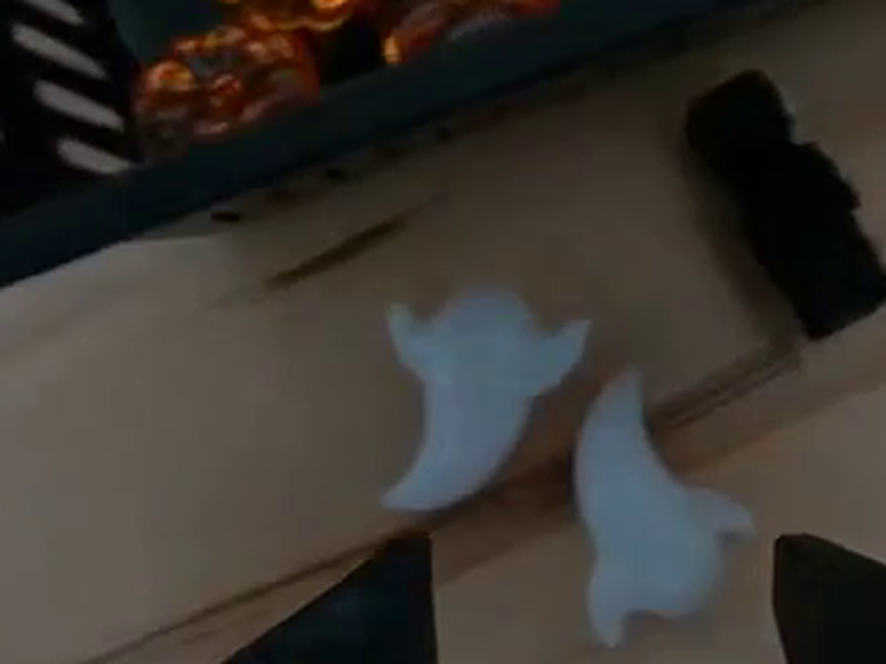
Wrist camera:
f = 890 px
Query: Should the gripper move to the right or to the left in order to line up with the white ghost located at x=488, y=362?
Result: left
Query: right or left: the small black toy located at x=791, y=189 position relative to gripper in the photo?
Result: right
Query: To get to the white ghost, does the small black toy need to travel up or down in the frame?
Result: down
